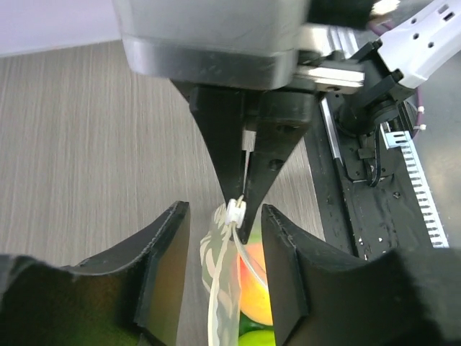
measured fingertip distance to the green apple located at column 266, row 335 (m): 0.175
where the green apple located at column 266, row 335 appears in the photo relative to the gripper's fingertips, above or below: below
